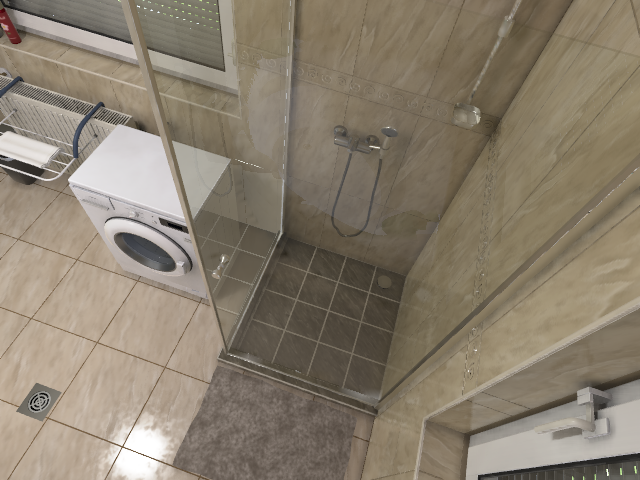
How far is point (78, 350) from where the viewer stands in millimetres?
2177

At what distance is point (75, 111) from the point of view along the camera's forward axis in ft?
6.829

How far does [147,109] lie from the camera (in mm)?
2130

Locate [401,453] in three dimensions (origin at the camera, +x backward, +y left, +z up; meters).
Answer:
(-1.439, -0.290, -0.759)

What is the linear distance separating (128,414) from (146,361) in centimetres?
26.8

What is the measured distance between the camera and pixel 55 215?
8.579 ft

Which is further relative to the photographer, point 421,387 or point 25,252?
point 25,252

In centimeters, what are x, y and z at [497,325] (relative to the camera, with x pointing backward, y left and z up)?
(-97.9, -42.9, -20.7)

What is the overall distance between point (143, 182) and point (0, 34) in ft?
4.066

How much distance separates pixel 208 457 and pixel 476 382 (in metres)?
1.516

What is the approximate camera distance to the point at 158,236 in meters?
1.867

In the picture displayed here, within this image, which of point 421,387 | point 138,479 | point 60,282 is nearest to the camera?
point 421,387

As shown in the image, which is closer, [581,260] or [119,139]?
[581,260]

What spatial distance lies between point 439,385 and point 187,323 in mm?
1547

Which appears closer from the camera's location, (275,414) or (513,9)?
(513,9)

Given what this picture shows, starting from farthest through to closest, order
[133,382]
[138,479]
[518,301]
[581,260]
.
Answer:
1. [133,382]
2. [138,479]
3. [518,301]
4. [581,260]

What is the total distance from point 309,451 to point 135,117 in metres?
1.981

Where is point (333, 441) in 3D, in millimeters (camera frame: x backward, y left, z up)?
(-2062, -69, -1026)

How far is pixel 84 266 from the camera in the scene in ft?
8.018

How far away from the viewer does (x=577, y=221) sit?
0.720 metres

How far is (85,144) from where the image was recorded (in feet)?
7.368

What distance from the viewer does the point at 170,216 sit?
1739 mm

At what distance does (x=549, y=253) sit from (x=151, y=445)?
1986 millimetres
